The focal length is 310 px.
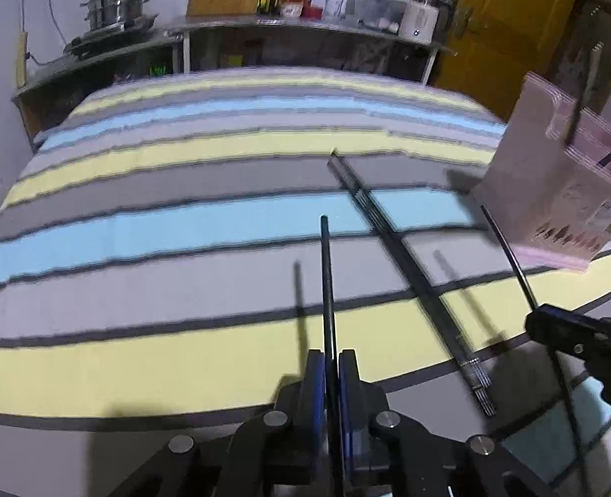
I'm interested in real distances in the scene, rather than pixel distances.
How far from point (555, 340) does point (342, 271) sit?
13.6 cm

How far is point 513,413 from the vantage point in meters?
0.132

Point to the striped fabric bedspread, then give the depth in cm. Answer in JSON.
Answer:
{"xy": [188, 250], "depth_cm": 19.1}

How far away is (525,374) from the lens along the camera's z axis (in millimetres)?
149

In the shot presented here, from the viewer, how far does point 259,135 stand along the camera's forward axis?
292mm

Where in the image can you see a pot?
(116, 1)

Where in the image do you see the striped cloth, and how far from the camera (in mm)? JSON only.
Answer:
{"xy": [163, 240], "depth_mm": 195}

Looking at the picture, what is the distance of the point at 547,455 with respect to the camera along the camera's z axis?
0.360 feet

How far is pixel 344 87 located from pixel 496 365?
42.6cm

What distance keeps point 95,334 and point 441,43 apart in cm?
150.9

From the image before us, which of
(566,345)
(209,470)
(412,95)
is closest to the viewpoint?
(209,470)

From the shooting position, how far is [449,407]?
0.448 feet

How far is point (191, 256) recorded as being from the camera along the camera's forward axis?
0.188 meters

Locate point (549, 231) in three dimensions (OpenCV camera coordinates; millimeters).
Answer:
(204, -20, 199)

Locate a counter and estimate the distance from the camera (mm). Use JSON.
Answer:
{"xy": [287, 24], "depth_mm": 896}

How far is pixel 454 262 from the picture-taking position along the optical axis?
206 millimetres

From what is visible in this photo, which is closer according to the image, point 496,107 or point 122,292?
point 122,292

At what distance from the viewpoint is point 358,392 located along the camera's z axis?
0.085 metres

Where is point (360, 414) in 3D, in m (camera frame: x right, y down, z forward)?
(0.015, 0.046, 0.075)

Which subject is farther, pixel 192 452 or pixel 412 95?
pixel 412 95

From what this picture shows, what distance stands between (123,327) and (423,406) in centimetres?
17.4
